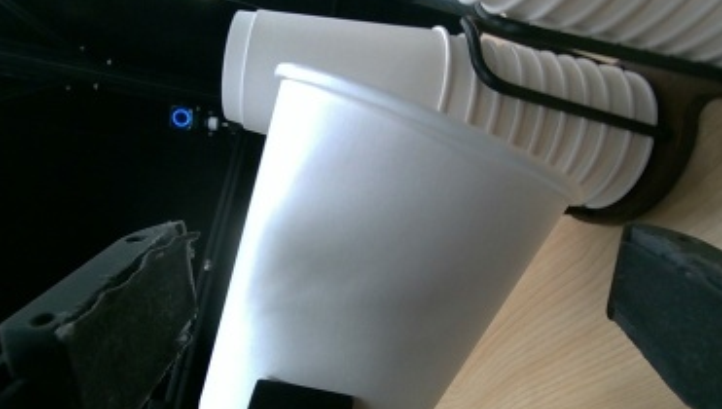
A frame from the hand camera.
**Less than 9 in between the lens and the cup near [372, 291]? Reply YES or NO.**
YES

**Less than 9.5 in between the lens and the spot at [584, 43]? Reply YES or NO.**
YES

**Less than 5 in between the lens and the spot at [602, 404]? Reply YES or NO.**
NO

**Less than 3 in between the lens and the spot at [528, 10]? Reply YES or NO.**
NO

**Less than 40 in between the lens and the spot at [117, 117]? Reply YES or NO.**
NO

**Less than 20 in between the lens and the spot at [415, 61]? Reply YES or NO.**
YES

